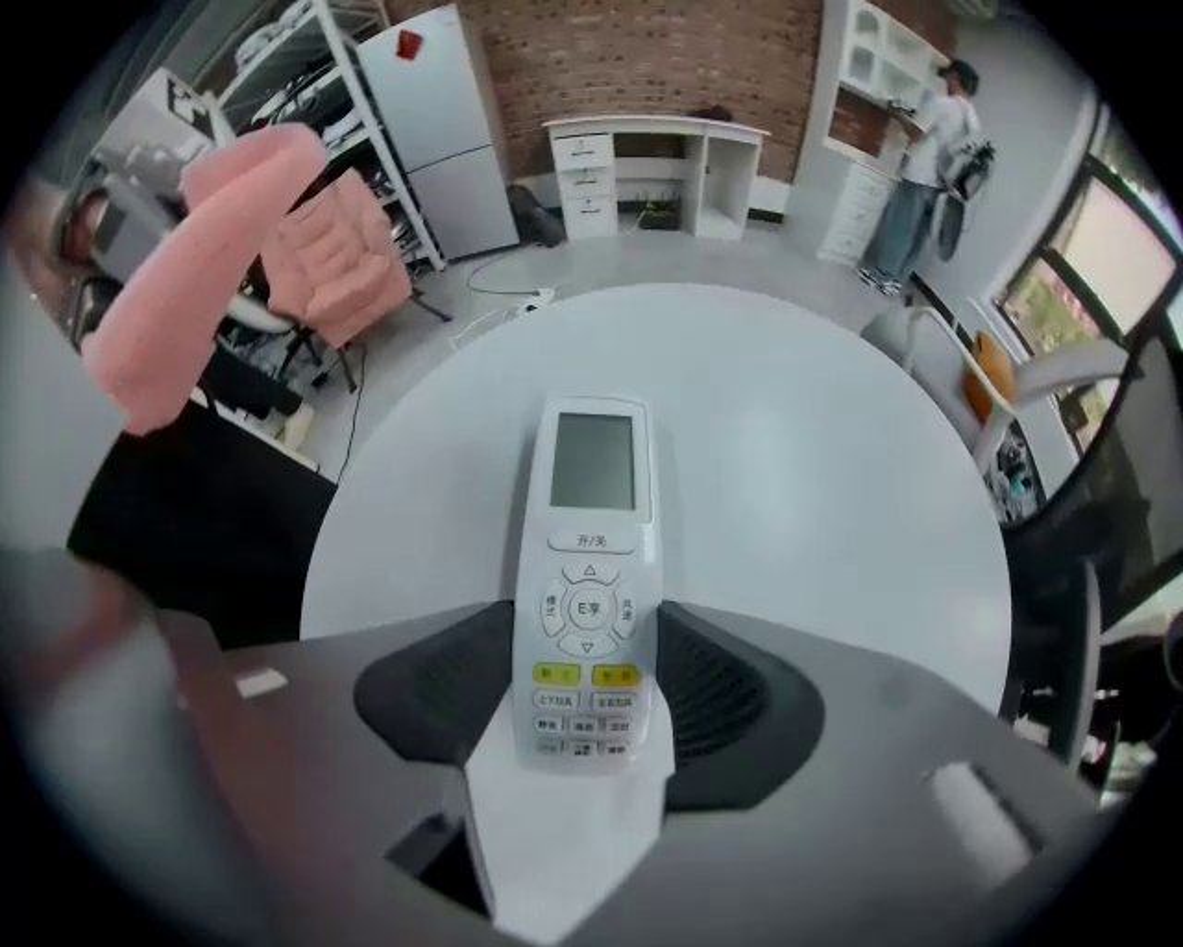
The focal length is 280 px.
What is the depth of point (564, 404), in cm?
11.3
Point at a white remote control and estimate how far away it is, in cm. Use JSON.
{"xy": [588, 570], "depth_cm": 9.4}
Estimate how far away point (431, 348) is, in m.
1.265
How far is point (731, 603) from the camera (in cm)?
11.1
